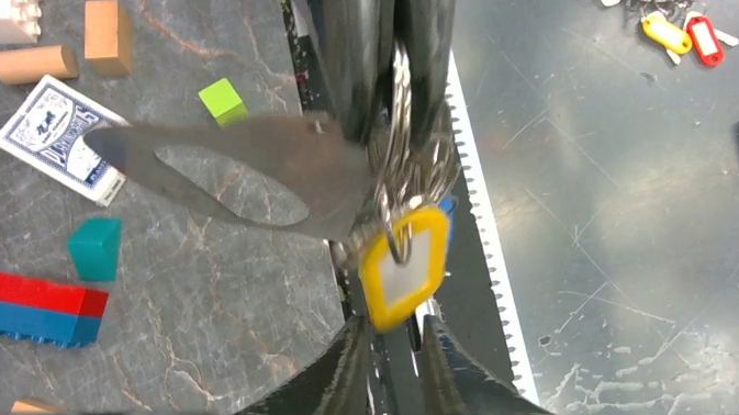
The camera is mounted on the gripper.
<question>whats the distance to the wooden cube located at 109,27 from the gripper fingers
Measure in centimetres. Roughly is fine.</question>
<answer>37 centimetres from the fingertips.</answer>
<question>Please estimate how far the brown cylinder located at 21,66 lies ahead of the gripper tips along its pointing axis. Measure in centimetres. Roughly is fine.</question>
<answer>About 27 centimetres along the axis.</answer>
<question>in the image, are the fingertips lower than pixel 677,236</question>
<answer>Yes.</answer>
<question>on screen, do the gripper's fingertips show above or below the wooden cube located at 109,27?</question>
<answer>The gripper's fingertips appear below the wooden cube located at 109,27 in the image.</answer>
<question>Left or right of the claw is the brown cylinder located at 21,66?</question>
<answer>Looks like left.</answer>
